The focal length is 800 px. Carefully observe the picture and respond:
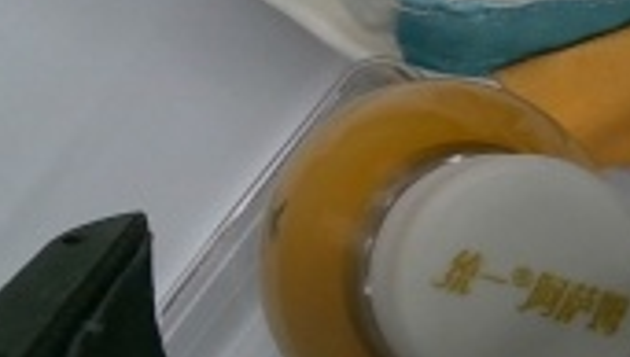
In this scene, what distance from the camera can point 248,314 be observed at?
0.251m

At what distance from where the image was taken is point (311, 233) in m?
0.117

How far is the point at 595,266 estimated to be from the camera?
8.4cm

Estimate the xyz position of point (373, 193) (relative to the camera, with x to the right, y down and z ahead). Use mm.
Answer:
(7, 2, 96)

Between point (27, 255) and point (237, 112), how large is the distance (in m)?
0.078

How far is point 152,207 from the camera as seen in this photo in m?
0.251

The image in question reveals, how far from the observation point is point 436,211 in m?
0.083

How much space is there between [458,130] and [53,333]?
0.055 metres

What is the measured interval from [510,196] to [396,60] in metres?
0.106

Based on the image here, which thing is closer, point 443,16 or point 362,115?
point 362,115

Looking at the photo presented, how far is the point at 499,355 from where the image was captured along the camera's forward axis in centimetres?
8.3

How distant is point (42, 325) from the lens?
73mm

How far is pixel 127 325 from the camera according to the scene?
0.292 ft

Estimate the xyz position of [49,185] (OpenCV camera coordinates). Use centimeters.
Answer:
(-8.1, 0.2, 24.9)

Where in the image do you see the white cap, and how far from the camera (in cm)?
(517, 285), 8.3 cm

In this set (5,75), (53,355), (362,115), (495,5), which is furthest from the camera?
(5,75)

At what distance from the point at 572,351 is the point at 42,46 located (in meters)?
0.209

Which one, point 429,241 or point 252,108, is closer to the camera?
point 429,241
